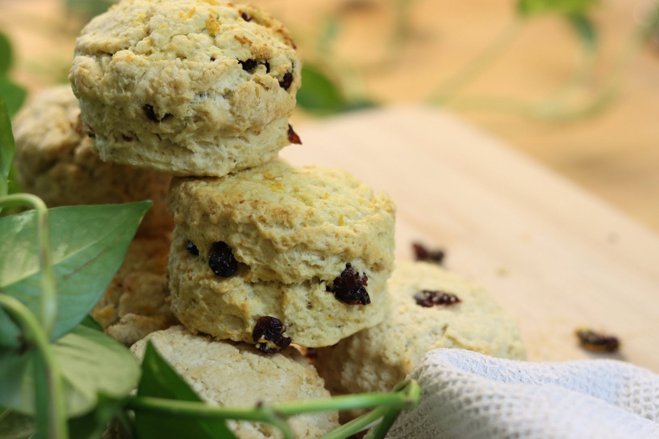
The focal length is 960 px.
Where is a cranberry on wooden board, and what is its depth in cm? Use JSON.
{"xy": [597, 341], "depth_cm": 30.7}
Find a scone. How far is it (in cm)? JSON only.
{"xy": [280, 252], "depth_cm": 23.7}
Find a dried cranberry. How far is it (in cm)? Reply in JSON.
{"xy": [436, 299], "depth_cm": 27.2}
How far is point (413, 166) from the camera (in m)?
0.413
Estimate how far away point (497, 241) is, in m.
0.363
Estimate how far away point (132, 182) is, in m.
0.275
